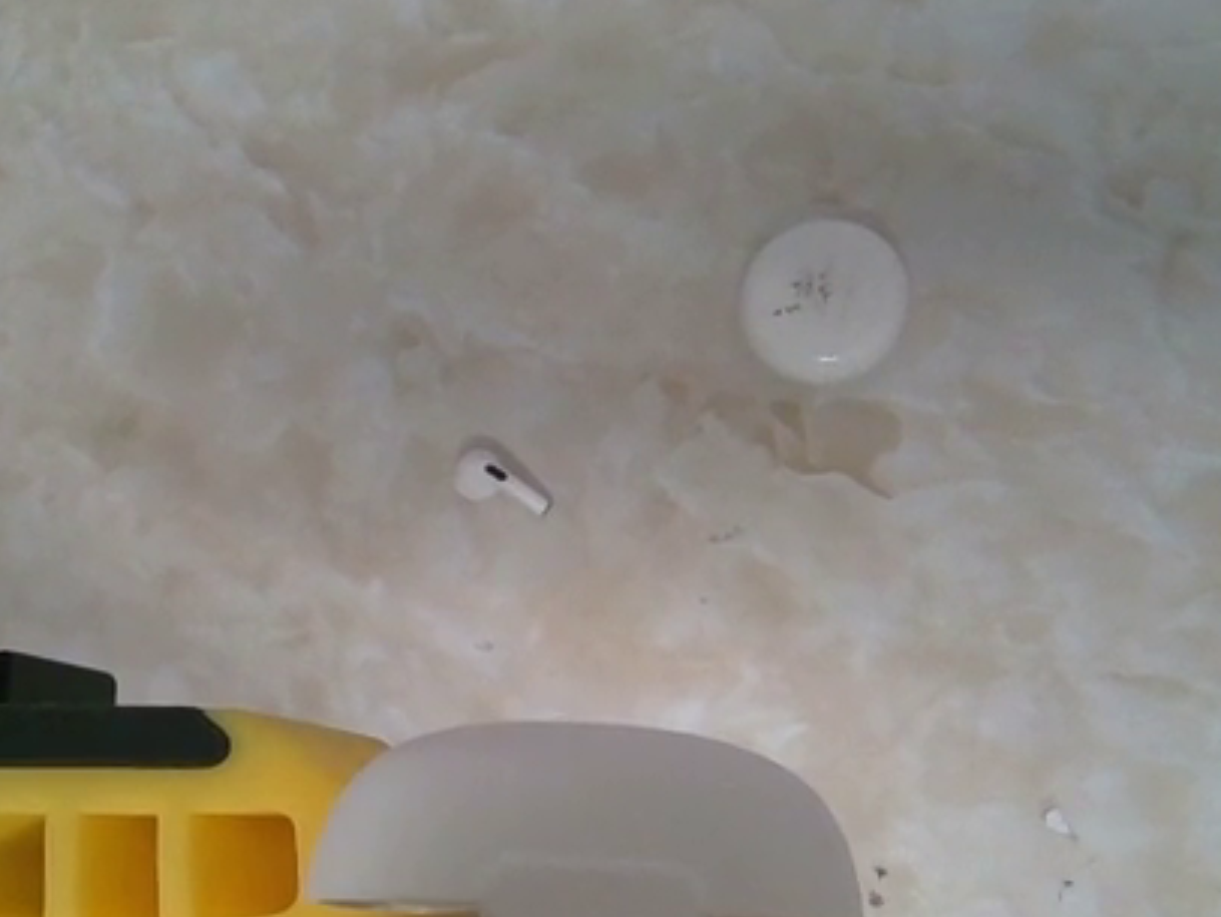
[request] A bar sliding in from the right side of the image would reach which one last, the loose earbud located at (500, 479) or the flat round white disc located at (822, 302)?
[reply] The loose earbud
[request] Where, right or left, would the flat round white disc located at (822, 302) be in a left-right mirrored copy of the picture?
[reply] Left
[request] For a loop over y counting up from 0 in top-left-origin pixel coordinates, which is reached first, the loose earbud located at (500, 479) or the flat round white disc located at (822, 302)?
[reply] The flat round white disc
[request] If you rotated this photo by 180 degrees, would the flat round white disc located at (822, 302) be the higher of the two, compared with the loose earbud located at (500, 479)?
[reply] No
